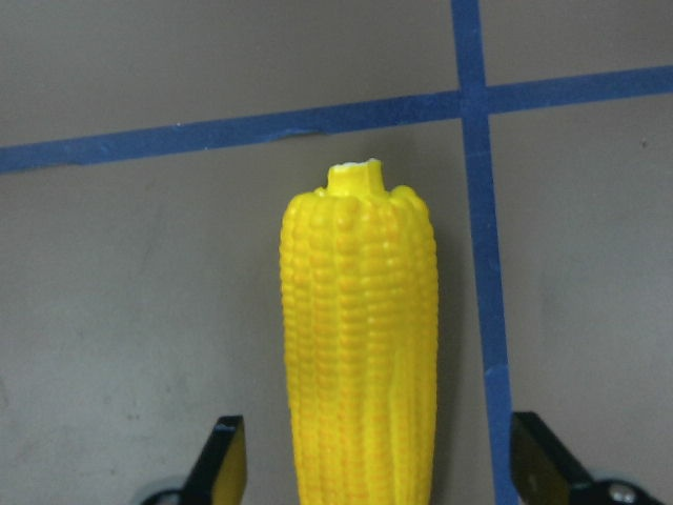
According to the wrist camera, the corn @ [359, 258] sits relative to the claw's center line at 0.06 m up.
